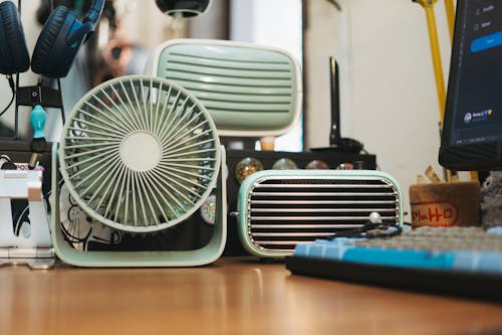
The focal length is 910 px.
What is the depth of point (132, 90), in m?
0.973
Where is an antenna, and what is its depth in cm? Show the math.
Pixel: (335, 117)
Edges: (330, 56), (341, 151)
Size in pixels = √((341 - 330)² + (151 - 56)²) = 96 px
Physical size ≈ 12.6 cm
Distance from the camera = focal length × physical size / size in pixels = 910 × 12.6 / 96 = 119.4 cm
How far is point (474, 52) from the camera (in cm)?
97.8
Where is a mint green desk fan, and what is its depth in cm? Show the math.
Pixel: (139, 168)
Edges: (131, 75), (149, 265)
Size in pixels = √((149 - 131)² + (265 - 75)²) = 191 px
Physical size ≈ 19.9 cm
Distance from the camera = focal length × physical size / size in pixels = 910 × 19.9 / 191 = 94.8 cm
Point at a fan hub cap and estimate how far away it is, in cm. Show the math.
Pixel: (141, 151)
Edges: (121, 142), (160, 160)
Size in pixels = √((160 - 121)² + (160 - 142)²) = 43 px
Physical size ≈ 4.4 cm
Distance from the camera = focal length × physical size / size in pixels = 910 × 4.4 / 43 = 93.1 cm
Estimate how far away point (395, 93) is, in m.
1.545
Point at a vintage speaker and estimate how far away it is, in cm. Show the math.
Pixel: (310, 206)
Edges: (238, 218), (401, 192)
Size in pixels = √((401 - 238)² + (218 - 192)²) = 165 px
Physical size ≈ 18.2 cm
Distance from the camera = focal length × physical size / size in pixels = 910 × 18.2 / 165 = 100.4 cm
